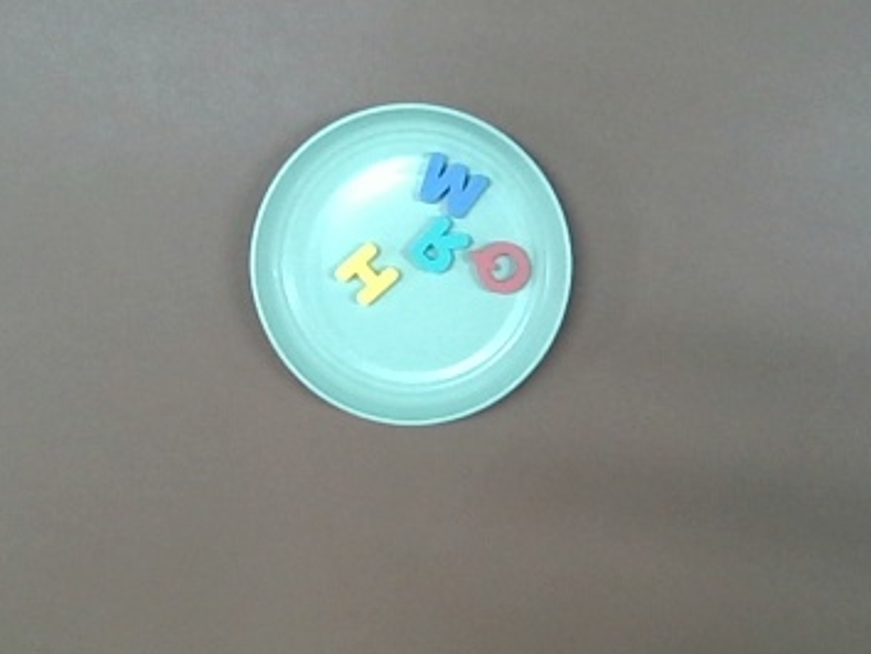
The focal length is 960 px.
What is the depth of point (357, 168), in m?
0.602
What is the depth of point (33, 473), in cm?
65.7
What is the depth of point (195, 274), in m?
0.625
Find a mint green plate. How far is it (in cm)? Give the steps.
Location: (434, 347)
Opposite edges: (410, 104), (410, 424)
Span in pixels = 424 − 104 = 320 px
Real span ≈ 19.9 cm
Depth = focal length × real span / span in pixels = 960 × 19.9 / 320 = 59.7 cm
